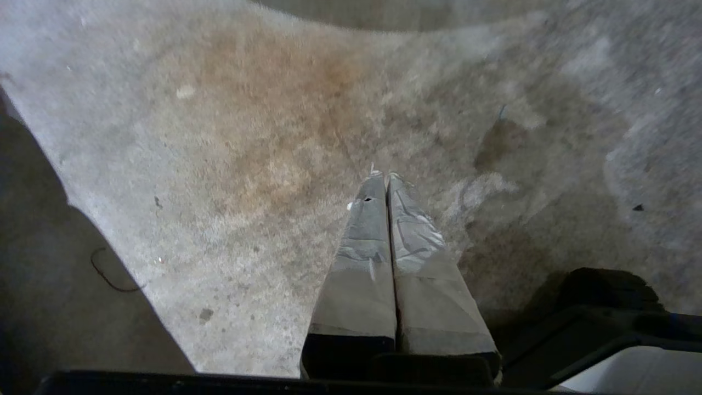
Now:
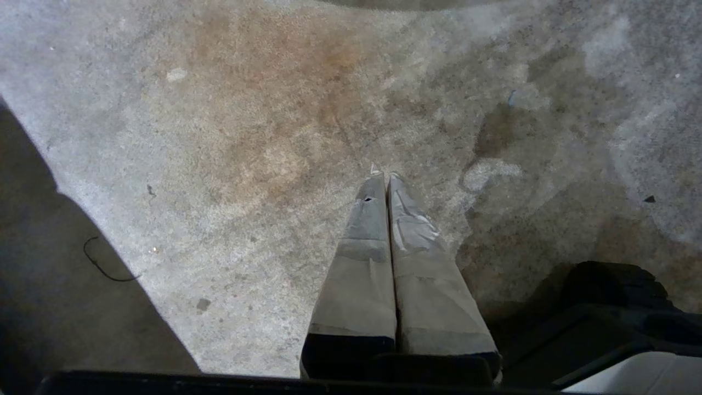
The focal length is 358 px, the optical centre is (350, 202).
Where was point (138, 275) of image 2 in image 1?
[143, 285]
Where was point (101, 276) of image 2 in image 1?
[106, 286]
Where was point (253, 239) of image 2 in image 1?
[256, 249]
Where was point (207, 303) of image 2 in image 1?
[210, 313]
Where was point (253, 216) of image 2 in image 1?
[256, 226]
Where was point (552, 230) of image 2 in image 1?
[546, 238]
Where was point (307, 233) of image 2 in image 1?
[309, 243]
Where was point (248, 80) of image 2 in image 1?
[253, 97]
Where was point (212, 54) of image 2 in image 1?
[219, 72]
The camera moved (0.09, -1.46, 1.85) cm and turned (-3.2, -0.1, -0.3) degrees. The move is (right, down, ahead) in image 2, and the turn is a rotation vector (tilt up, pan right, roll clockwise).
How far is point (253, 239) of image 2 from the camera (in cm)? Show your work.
In image 1: (256, 249)
Lens distortion: small
Without the rotation = (256, 249) rotated by (3.2, 0.1, 0.3) degrees = (257, 228)
Parallax in y = 228 - 239 = -11 px
Pixels from centre = 228 - 202 = 26 px
Depth = (focal length · move down - pixels from centre · move ahead) / parallax = (358 · (-1.46) - 26 · 1.85) / (-11) = (-522.68 - 48.1) / (-11) = -570.78 / (-11) = 51.9 cm
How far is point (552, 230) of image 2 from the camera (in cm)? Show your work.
In image 1: (546, 238)
Lens distortion: small
Without the rotation = (546, 238) rotated by (3.2, 0.1, 0.3) degrees = (546, 219)
Parallax in y = 219 - 230 = -11 px
Pixels from centre = 219 - 202 = 17 px
Depth = (focal length · move down - pixels from centre · move ahead) / parallax = (358 · (-1.46) - 17 · 1.85) / (-11) = (-522.68 - 31.45) / (-11) = -554.13 / (-11) = 50.4 cm
